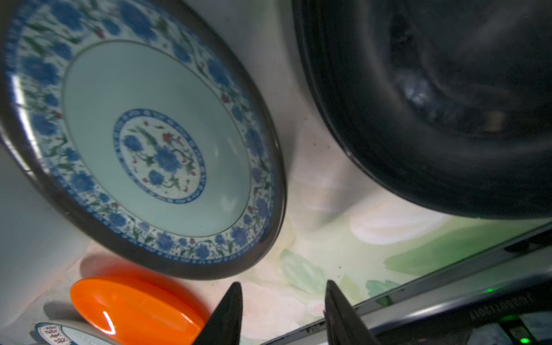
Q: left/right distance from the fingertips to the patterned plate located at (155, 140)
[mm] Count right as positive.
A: -65
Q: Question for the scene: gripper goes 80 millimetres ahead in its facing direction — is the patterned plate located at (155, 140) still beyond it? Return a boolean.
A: False
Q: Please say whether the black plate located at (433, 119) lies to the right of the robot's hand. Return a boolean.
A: True
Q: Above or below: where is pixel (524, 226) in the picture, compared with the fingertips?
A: Above
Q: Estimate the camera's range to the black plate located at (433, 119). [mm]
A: 75
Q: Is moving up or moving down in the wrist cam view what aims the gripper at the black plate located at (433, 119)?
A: up
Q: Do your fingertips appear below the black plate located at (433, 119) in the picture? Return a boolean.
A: True
